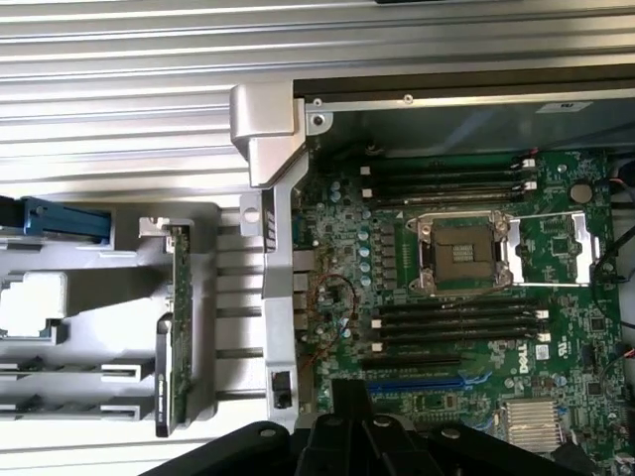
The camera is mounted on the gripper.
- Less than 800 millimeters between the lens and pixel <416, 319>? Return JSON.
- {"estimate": true}
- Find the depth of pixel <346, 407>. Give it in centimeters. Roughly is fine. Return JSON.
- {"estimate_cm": 13}
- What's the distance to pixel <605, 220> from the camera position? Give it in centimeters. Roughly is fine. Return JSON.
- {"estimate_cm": 36}
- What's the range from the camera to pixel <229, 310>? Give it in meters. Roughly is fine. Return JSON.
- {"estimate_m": 0.38}
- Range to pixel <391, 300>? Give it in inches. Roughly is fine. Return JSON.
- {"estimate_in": 14}
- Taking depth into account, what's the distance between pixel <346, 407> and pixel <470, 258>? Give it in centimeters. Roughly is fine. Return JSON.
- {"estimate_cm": 27}
